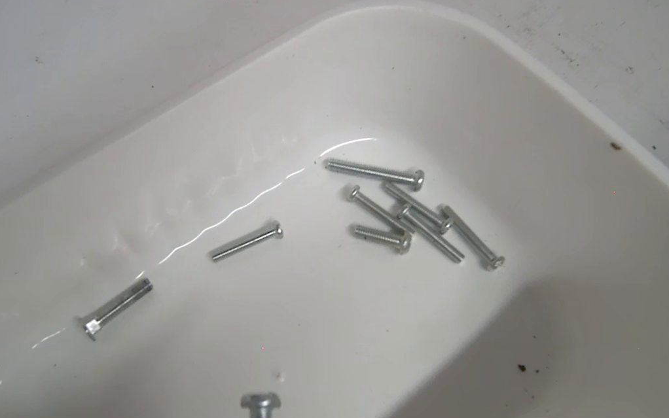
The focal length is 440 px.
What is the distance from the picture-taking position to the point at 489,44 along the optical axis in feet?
0.57

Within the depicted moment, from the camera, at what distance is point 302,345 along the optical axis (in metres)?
0.18

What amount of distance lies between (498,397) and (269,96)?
0.467ft

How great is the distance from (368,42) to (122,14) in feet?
0.53

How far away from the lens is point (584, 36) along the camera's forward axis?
0.28 m

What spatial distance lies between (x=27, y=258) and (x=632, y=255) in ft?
0.68

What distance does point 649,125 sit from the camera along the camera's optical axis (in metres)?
0.25

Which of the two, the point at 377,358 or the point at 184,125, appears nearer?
the point at 184,125

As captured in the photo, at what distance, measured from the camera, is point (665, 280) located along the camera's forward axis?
0.512ft

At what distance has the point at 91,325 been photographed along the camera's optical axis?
0.550 ft

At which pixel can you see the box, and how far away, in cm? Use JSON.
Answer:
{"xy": [525, 86], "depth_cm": 17.0}

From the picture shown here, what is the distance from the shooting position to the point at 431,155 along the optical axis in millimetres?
218

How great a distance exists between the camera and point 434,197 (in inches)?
8.45

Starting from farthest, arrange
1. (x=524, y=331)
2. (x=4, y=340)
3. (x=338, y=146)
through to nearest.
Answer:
(x=338, y=146) → (x=524, y=331) → (x=4, y=340)

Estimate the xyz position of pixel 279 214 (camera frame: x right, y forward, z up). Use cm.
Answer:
(-2.6, 20.0, -0.3)

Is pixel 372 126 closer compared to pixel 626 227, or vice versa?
pixel 626 227

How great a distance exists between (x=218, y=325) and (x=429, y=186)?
0.11 metres

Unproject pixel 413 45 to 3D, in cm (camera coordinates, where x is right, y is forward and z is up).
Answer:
(2.9, 18.7, 6.0)
